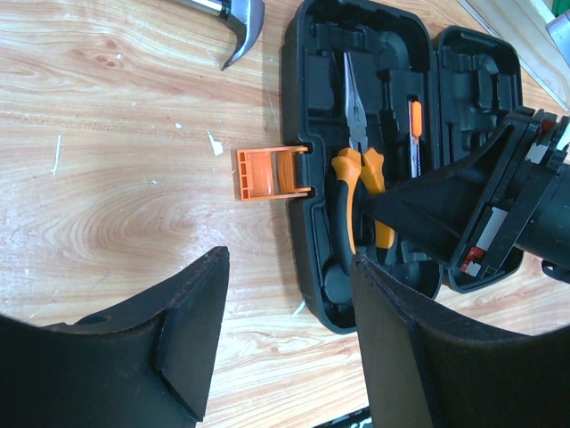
Q1. How much further along its pointing direction must the tool tip go to reach the level of the hammer? No need to be exact. Reply in plain English.
A1. Roughly 167 mm.

Q2. how much do we shift the wrist sideways to center the fingers on the black case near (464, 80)
No need to be exact. Reply in plain English.
A2. Approximately 177 mm to the right.

Q3. In order to align with the hammer, should the arm translate left or right? Reply in plain English.
A3. Left for the hammer.

Q4. Check whether the pliers sits less than 55 mm away from the jaw tips. Yes or no?
A4. no

Q5. How far into the scene is the black case, counting from the camera? No need to be exact. Reply in plain English.
A5. 361 mm, roughly.

